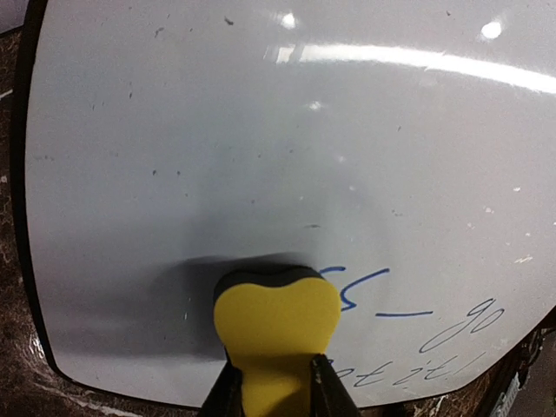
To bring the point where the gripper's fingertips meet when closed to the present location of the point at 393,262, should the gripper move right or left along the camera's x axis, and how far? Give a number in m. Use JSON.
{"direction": "right", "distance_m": 0.045}

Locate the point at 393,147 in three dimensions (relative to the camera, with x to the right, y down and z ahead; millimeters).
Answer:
(36, -18, 82)

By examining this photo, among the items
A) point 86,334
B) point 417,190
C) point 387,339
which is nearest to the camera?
point 417,190

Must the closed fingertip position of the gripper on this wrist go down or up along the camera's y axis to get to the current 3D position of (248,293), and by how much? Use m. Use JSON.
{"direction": "up", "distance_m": 0.030}

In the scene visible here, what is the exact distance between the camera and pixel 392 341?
0.478 feet

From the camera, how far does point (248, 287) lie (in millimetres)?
82

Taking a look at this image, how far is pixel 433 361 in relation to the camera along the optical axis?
0.587 feet

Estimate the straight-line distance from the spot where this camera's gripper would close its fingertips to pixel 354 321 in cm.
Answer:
5.0

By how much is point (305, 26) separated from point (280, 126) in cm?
2.6

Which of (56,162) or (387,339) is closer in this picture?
(56,162)

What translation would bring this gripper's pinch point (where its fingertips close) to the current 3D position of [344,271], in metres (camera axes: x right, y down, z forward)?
(0.025, -0.031, 0.014)

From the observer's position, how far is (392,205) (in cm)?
9.3

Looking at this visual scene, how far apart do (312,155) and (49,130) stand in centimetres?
7.4

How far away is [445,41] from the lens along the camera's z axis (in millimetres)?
64

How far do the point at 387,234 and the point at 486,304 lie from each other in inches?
4.61

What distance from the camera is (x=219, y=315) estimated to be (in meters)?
0.081

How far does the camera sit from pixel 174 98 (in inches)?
2.64

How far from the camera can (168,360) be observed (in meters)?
0.127

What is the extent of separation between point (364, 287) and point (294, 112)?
3.00 inches

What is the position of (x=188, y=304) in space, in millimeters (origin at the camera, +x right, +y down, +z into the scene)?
(-31, 36, 106)

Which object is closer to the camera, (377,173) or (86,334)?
(377,173)

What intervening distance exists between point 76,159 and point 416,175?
0.103 metres

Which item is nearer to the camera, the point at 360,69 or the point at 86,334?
the point at 360,69

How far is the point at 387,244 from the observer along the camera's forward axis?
4.02 inches

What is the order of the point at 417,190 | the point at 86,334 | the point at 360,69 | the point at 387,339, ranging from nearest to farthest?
the point at 360,69, the point at 417,190, the point at 86,334, the point at 387,339

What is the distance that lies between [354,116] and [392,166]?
21 mm

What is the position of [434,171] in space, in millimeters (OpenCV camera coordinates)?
(54, -13, 88)
